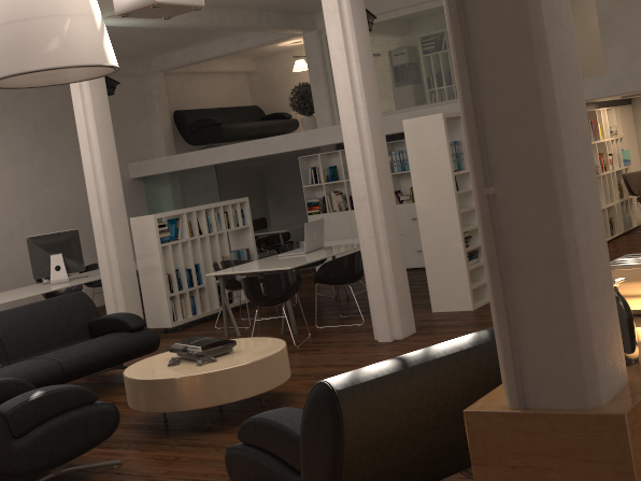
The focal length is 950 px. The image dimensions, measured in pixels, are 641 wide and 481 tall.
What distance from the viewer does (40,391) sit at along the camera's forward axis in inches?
309

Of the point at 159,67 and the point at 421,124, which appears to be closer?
the point at 421,124

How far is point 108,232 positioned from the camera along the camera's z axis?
1441 cm

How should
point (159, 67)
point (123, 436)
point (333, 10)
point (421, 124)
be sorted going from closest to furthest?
point (123, 436), point (333, 10), point (421, 124), point (159, 67)

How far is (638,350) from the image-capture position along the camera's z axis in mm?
4344

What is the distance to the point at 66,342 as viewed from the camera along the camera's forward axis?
12047 millimetres

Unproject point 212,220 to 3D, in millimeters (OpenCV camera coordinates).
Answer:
(-1828, -351, 16159)

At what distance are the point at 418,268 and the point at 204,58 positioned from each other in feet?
22.8

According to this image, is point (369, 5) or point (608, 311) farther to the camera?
point (369, 5)

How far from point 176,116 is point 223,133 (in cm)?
142

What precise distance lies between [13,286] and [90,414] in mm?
11705

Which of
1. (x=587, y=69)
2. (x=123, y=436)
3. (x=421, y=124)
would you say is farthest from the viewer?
(x=587, y=69)

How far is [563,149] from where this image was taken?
12.1 feet

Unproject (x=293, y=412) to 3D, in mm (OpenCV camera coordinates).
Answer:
(-166, 1040, 5871)

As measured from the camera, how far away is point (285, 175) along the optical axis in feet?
82.8

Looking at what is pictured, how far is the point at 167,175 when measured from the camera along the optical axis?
70.8 feet

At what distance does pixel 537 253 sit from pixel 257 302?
348 inches

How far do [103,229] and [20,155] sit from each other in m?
5.87

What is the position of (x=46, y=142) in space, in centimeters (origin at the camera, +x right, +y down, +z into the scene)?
(-572, -205, 1987)

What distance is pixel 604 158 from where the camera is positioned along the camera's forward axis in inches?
716

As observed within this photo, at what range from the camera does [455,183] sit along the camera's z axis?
12.9 meters

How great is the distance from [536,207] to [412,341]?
7.94 metres

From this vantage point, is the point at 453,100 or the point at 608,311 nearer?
the point at 608,311
